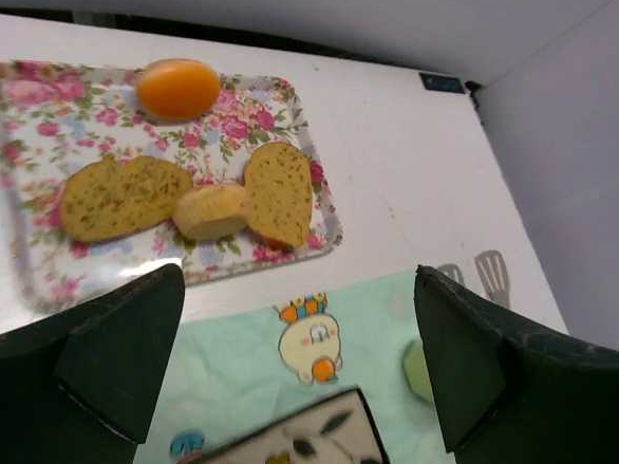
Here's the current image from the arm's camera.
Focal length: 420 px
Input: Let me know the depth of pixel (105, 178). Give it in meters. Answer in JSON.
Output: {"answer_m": 0.312}
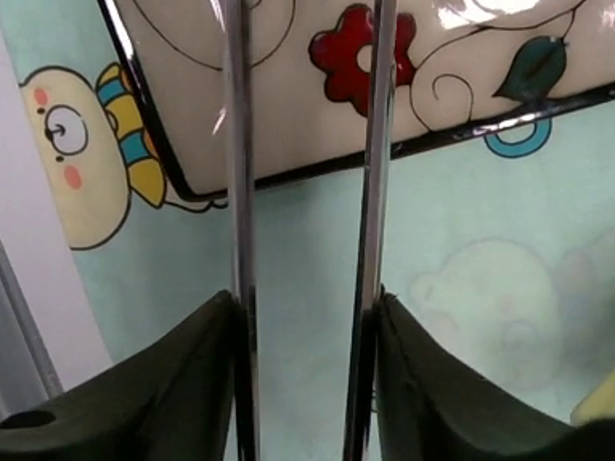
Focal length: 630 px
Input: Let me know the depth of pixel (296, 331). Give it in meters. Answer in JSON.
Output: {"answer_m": 0.269}
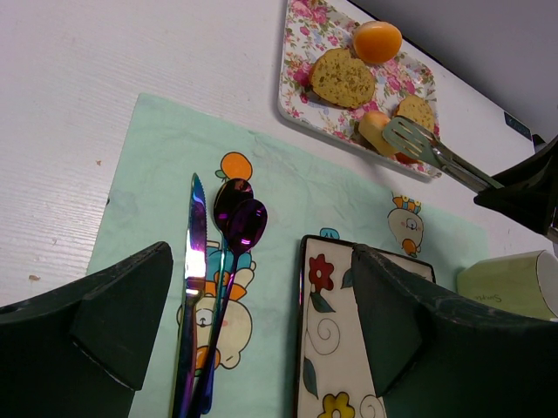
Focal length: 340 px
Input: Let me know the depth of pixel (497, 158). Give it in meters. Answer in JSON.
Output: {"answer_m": 0.662}
